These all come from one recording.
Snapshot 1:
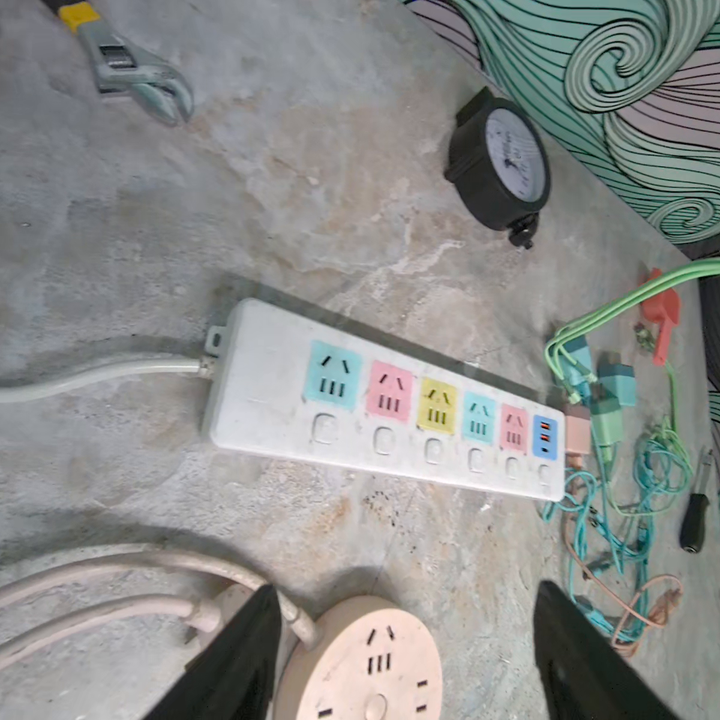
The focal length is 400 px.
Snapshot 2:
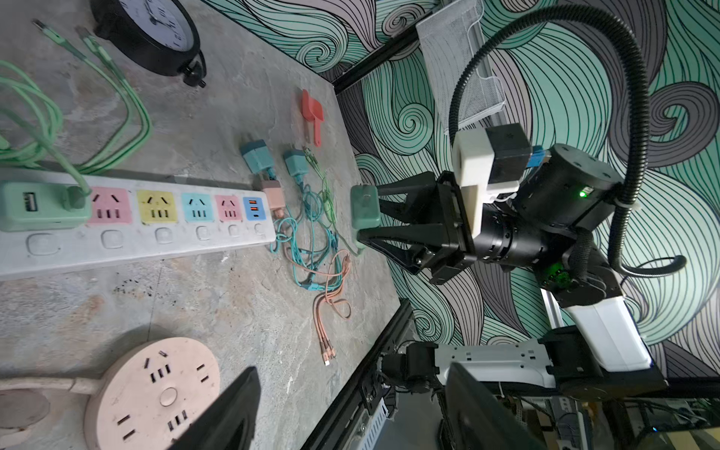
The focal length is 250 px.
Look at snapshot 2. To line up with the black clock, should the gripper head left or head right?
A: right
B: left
B
